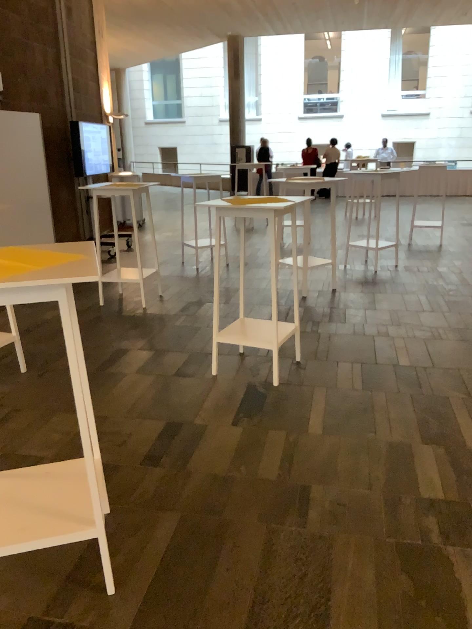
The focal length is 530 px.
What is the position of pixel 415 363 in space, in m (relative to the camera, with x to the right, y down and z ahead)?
(1.29, 0.37, 3.80)

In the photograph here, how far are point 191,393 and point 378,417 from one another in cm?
117

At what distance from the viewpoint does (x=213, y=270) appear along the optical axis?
338 cm

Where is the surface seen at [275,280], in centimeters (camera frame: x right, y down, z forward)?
(24, -20, 331)

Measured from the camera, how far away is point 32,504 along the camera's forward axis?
6.37ft

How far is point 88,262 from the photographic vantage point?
65.0 inches

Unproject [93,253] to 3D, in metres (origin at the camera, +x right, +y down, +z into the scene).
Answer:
(-0.47, -0.20, 1.73)

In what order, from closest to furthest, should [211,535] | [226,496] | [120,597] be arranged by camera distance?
[120,597] < [211,535] < [226,496]

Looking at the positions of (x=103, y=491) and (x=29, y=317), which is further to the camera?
(x=29, y=317)

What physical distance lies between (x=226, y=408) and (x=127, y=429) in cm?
60

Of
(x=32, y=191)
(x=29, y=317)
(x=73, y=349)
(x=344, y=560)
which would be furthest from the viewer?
(x=29, y=317)

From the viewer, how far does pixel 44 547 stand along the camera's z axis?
6.60 ft

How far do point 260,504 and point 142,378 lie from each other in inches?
60.3

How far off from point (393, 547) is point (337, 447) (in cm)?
73

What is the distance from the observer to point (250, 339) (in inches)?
134

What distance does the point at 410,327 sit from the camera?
4555 mm

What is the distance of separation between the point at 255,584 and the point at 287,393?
5.10ft

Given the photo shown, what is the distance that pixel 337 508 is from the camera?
230 cm

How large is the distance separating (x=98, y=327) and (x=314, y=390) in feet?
6.98

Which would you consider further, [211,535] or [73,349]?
[211,535]

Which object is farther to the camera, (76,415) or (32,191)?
(32,191)

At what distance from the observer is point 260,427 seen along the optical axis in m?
2.96

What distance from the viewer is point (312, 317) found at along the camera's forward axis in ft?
16.0
